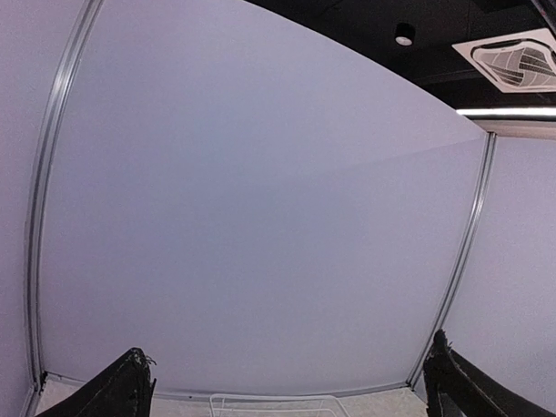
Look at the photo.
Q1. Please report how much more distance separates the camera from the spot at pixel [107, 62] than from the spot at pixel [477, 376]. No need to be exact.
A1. 453 mm

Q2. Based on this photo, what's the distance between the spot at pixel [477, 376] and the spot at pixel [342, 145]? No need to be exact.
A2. 700 mm

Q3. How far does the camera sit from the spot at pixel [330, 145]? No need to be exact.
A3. 721 mm

